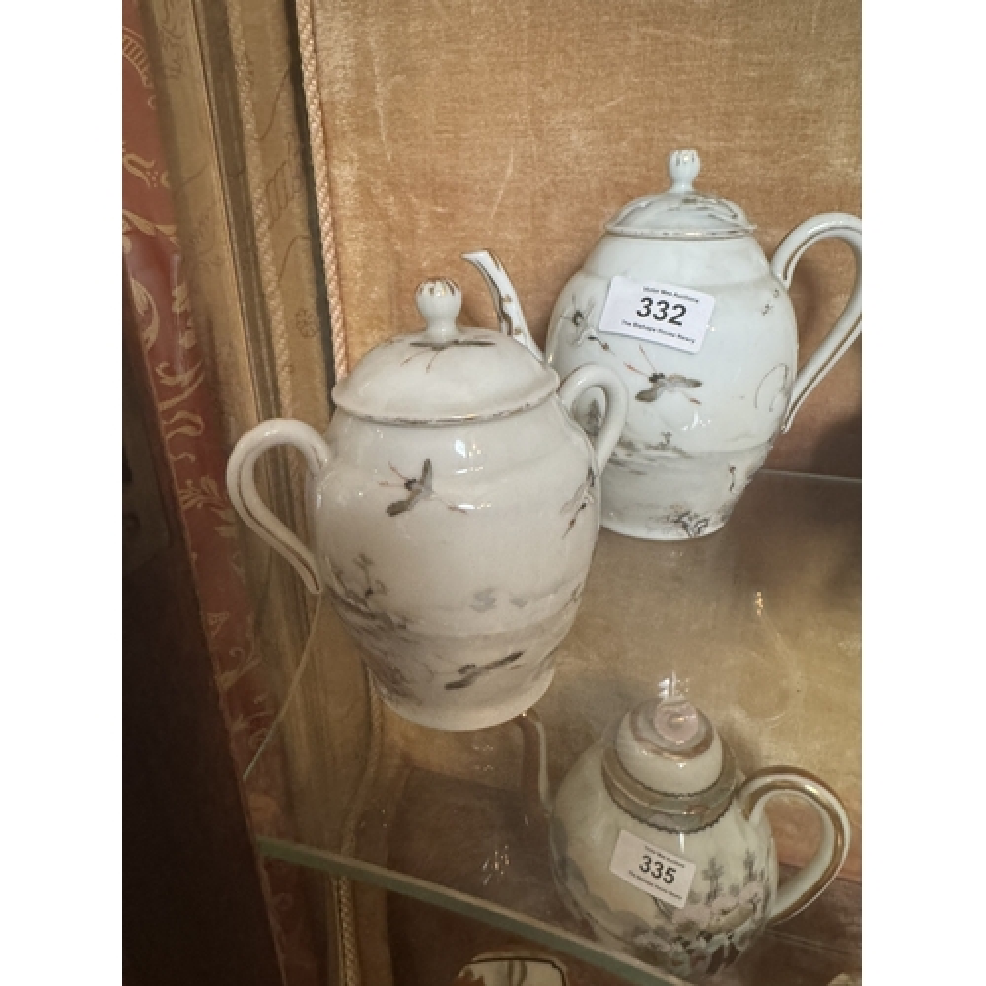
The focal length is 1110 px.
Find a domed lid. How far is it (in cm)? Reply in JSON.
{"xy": [444, 371], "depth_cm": 33.0}
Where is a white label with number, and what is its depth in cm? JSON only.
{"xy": [657, 314], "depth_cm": 39.5}
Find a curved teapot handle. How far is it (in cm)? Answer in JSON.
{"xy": [848, 312], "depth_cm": 42.6}
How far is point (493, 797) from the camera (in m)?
0.393
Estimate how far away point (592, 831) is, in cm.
35.2
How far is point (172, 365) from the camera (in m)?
0.451
